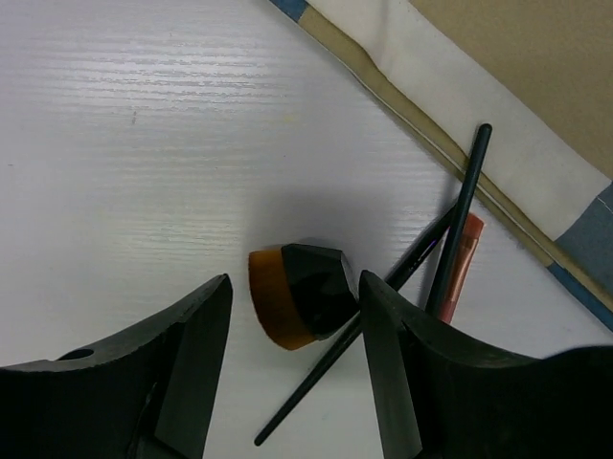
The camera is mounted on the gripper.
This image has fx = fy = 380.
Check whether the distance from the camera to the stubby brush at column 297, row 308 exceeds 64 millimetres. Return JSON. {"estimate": true}
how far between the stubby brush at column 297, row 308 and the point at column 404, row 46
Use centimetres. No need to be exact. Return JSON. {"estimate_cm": 10}
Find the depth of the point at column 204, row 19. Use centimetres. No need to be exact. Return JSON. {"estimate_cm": 14}
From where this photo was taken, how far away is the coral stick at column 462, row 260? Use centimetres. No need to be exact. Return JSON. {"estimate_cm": 16}
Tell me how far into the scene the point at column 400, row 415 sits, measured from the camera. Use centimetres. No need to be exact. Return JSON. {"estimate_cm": 9}
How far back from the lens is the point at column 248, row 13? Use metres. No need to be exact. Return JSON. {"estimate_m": 0.14}
